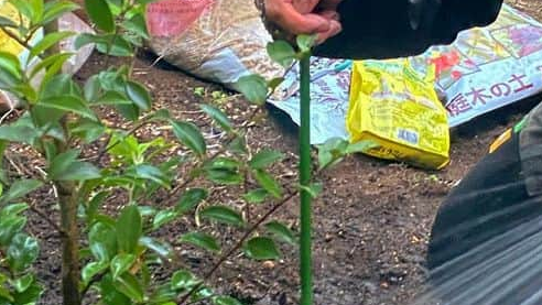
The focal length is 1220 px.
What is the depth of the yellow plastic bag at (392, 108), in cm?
308.3
